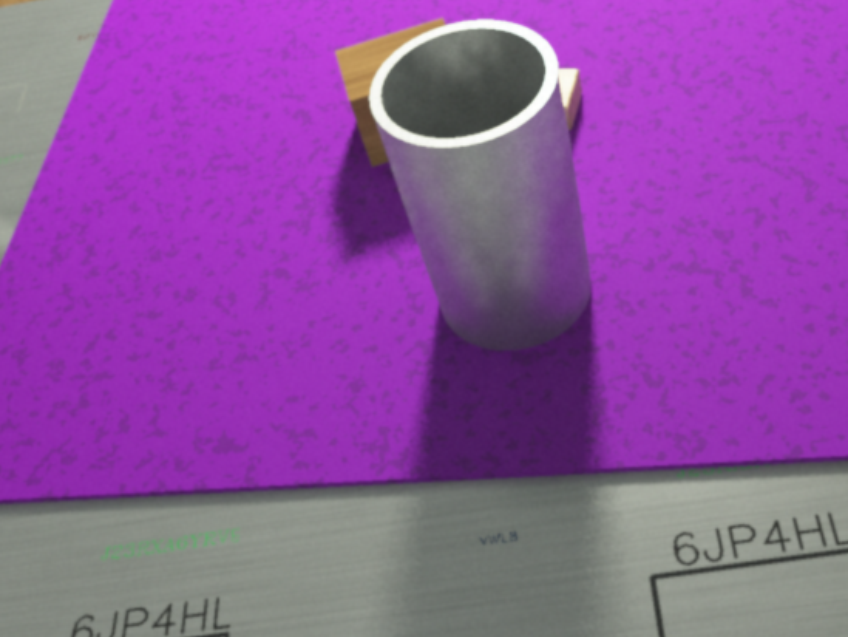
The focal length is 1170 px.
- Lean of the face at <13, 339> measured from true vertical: 90°
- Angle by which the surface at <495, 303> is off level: 89°
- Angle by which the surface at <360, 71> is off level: 0°
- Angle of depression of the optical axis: 49°
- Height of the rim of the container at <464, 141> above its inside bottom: 7.6 centimeters
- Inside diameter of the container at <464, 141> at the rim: 4.2 centimeters
